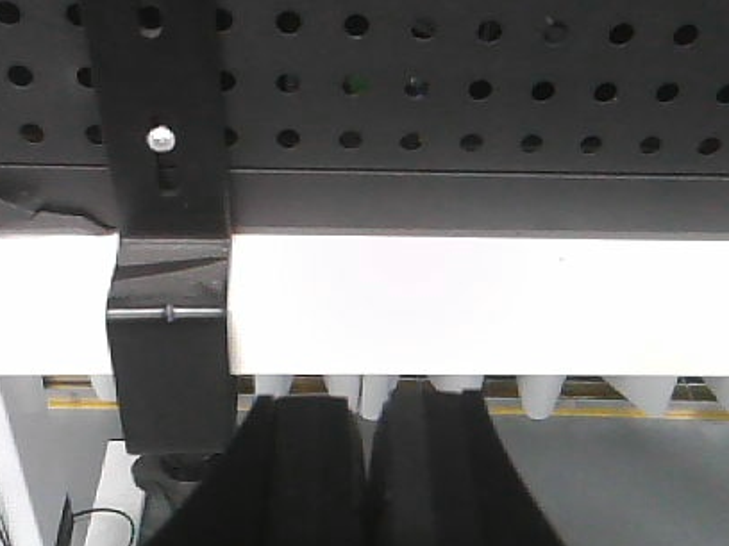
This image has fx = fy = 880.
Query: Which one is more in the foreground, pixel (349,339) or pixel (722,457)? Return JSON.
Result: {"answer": "pixel (349,339)"}
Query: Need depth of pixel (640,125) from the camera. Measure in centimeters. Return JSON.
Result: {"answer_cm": 23.5}
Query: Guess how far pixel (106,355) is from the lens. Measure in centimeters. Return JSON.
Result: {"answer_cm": 24.1}
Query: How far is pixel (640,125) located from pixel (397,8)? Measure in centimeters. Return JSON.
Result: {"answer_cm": 7.5}
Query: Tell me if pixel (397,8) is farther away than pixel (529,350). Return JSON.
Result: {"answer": false}
